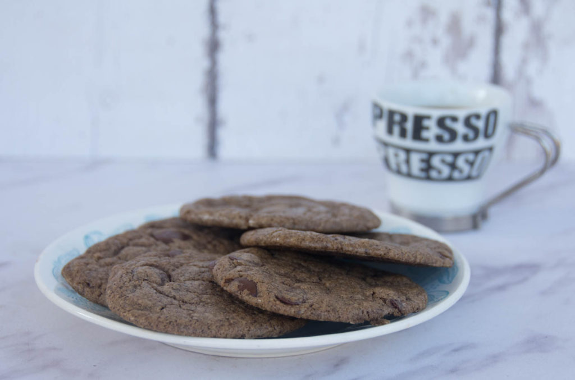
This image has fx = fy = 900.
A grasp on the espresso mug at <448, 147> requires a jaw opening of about 93 millimetres.
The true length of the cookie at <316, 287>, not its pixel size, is 79 millimetres.
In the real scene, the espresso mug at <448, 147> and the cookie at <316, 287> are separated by 146 millimetres, point to point.
